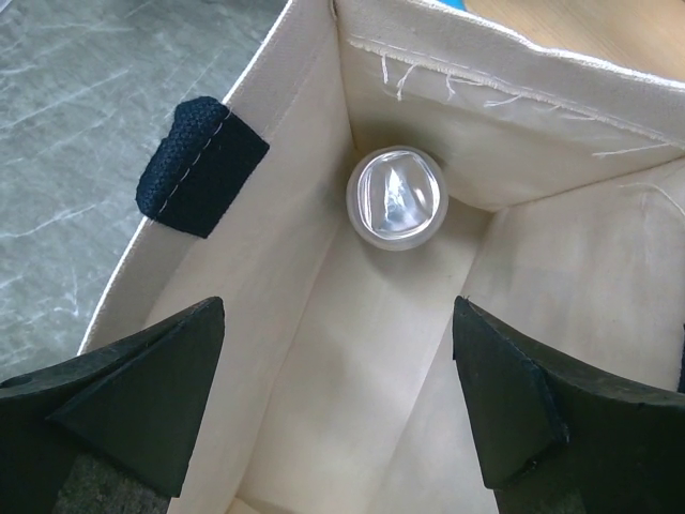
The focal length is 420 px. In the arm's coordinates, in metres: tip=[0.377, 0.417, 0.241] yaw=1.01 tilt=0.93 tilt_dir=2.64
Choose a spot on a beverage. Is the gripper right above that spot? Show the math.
Beverage: pixel (396, 198)
Going straight down, the gripper lands at: (367, 290)
Error right in the picture ≈ 0.022 m
Error up in the picture ≈ 0.053 m
Picture right, in the arm's axes = (cos(yaw), sin(yaw)) = (cos(1.01), sin(1.01)) = (0.532, 0.847)
Picture up, in the arm's axes = (-sin(yaw), cos(yaw)) = (-0.847, 0.532)
Move = error right × picture right + error up × picture up = 0.022 × (0.532, 0.847) + 0.053 × (-0.847, 0.532) = (-0.033, 0.047) m
Goal = tip + move = (0.377, 0.417) + (-0.033, 0.047) = (0.344, 0.464) m
Length of the move = √((-0.033)² + 0.047²) = 0.057 m
Lined up (within 0.02 m)? 0.057 ≥ 0.02, so no
